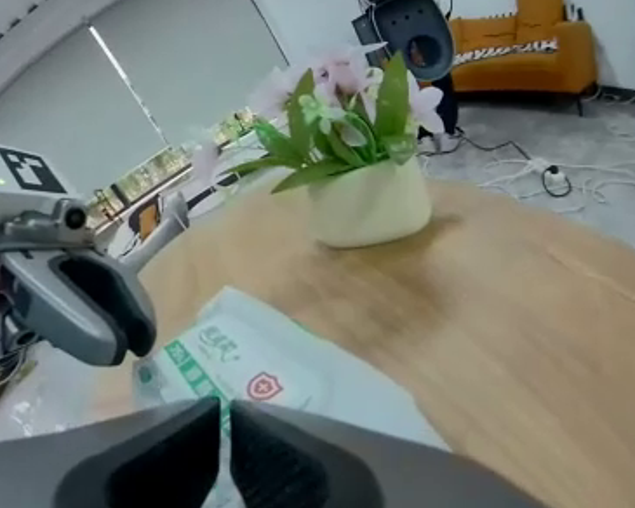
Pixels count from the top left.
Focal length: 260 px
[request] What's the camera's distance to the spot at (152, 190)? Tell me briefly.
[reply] 2.76m or so.
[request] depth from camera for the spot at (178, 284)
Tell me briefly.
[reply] 0.35m from the camera.
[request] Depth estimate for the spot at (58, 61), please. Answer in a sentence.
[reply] I'd estimate 1.62m.
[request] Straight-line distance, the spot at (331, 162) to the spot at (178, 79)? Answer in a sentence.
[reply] It comes to 3.24m.
